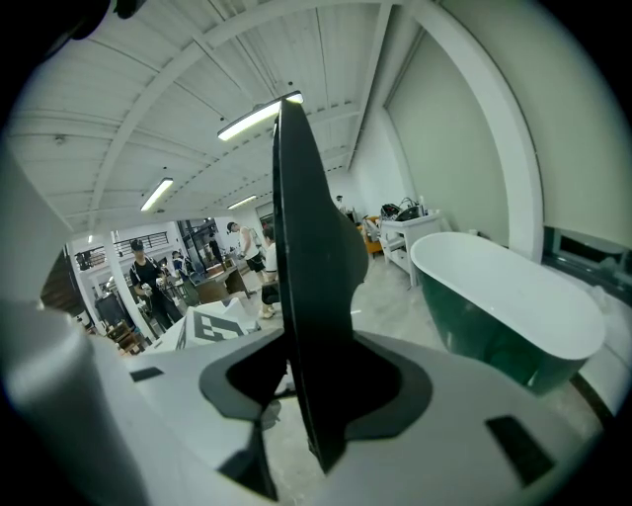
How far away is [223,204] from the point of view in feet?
14.37

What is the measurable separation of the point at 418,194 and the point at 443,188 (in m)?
0.56

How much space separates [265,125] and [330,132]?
151.3 cm

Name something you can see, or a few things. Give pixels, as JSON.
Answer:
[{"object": "bathtub", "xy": [494, 288]}, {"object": "floor nozzle", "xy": [310, 288]}]

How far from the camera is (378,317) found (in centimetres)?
134.7

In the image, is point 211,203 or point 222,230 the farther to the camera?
point 222,230

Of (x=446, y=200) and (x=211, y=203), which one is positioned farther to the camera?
(x=211, y=203)

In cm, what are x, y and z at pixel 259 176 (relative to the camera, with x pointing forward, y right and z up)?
(384.4, -165.4, 229.9)

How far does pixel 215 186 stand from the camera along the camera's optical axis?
10.922 ft

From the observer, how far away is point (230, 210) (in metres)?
4.69

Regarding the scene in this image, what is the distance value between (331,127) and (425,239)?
9.882ft

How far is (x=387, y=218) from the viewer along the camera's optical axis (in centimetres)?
193.5

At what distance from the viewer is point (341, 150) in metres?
3.68

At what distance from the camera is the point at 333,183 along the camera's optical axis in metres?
4.81

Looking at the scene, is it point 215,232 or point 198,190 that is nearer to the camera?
point 198,190

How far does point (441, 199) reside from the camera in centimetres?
139.6

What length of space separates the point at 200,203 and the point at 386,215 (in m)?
5.06

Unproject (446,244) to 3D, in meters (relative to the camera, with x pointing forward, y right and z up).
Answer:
(0.984, 1.050, 0.096)
